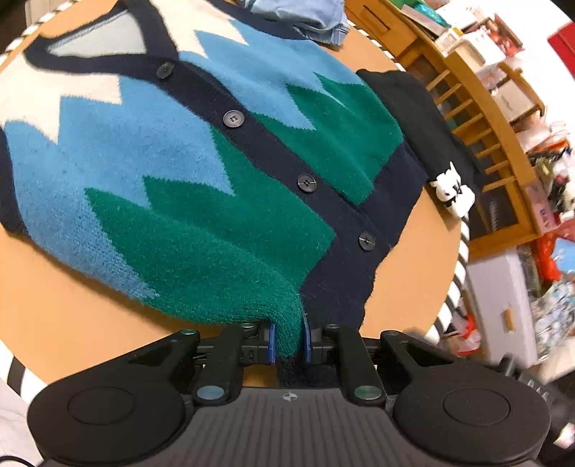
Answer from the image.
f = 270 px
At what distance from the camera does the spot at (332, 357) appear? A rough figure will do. 4 in
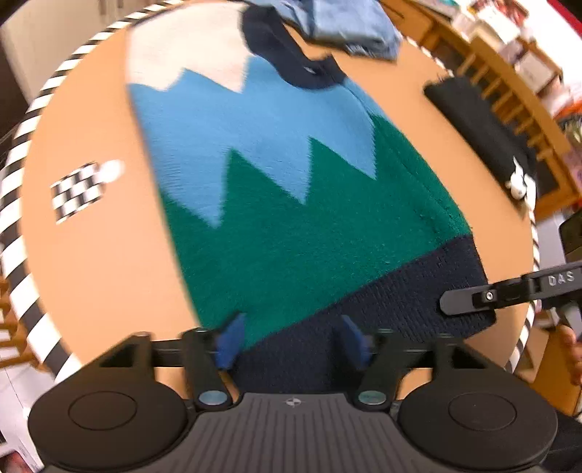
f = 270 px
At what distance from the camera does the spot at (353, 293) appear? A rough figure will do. 8 in
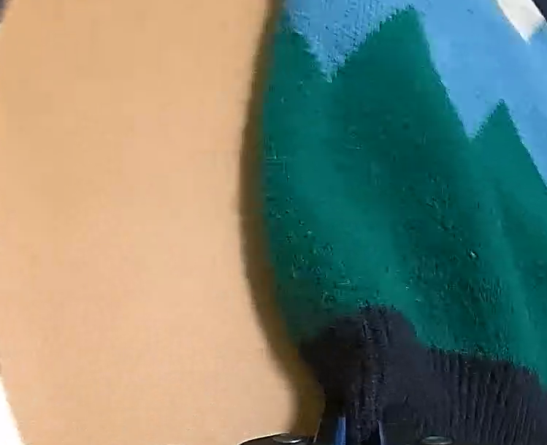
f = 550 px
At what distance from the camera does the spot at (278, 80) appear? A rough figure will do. 8 in
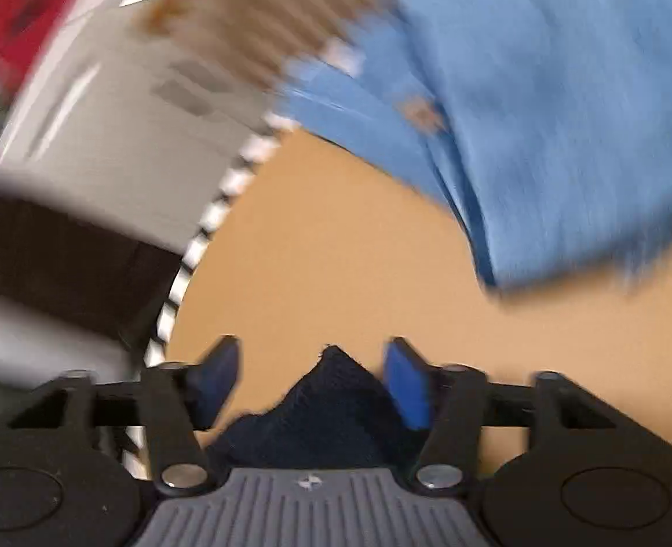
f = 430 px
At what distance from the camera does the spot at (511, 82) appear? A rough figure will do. 7 in
